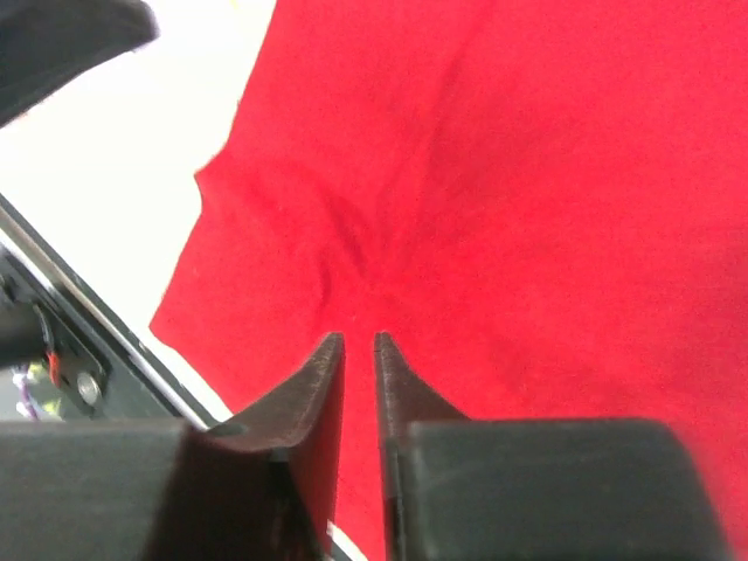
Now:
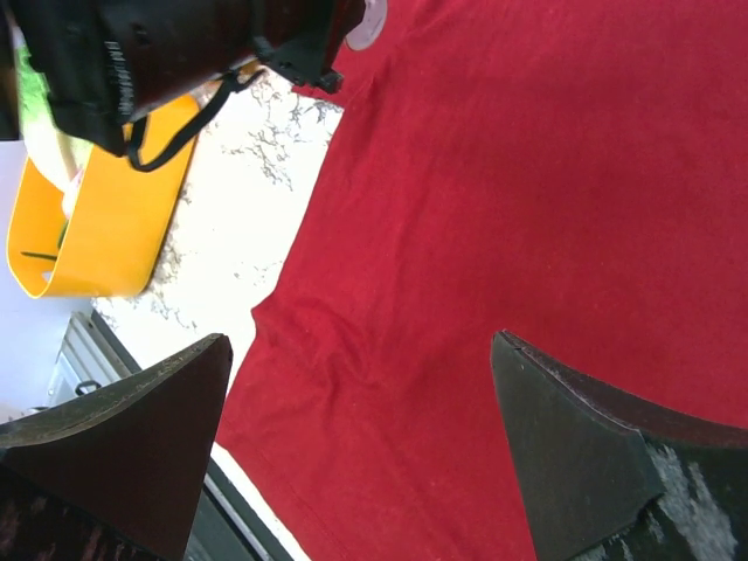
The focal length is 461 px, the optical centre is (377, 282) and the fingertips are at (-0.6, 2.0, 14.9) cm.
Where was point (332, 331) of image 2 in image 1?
[322, 214]
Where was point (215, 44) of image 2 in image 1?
out of view
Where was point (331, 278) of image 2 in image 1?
[315, 131]
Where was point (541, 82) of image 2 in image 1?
out of view
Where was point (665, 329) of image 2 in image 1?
out of view
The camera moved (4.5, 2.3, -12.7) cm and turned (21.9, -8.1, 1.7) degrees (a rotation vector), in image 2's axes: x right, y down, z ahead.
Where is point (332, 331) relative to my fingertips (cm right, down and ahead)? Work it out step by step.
Same point in image 1: (322, 214)
Lens distortion: small
With the camera's turn undone = (322, 214) rotated by (-21.9, 8.1, -1.7) degrees = (388, 394)
Disparity in y = 394 - 331 = 63 px
Pixels from centre = 394 - 282 = 112 px
Depth = (focal length × move down - pixels from centre × move ahead) / disparity = (461 × 2.3 - 112 × (-12.7)) / 63 = (1060.3 - (-1422.4)) / 63 = 2482.7 / 63 = 39.4 cm
Right of the camera = (x - centre x) × depth / focal length = (332 - 377) × 39.4 / 461 = -3.8 cm
Down from the camera = (y - centre y) × depth / focal length = (331 - 282) × 39.4 / 461 = 4.2 cm
From the fingertips = (right, down, depth) - fingertips = (-3.8, 4.2, 39.4) - (-0.6, 2.0, 14.9) = (-3.2, 2.2, 24.5) cm
Between the fingers? no
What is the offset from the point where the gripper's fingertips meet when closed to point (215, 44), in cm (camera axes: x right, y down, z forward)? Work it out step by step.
Same point in image 1: out of view, so can't triangulate
Depth by eye ≈ 16.5 cm
Right of the camera = (x - centre x) × depth / focal length = (215 - 377) × 16.5 / 461 = -5.8 cm
Down from the camera = (y - centre y) × depth / focal length = (44 - 282) × 16.5 / 461 = -8.5 cm
From the fingertips = (right, down, depth) - fingertips = (-5.8, -8.5, 16.5) - (-0.6, 2.0, 14.9) = (-5.2, -10.5, 1.6) cm
Between the fingers? no
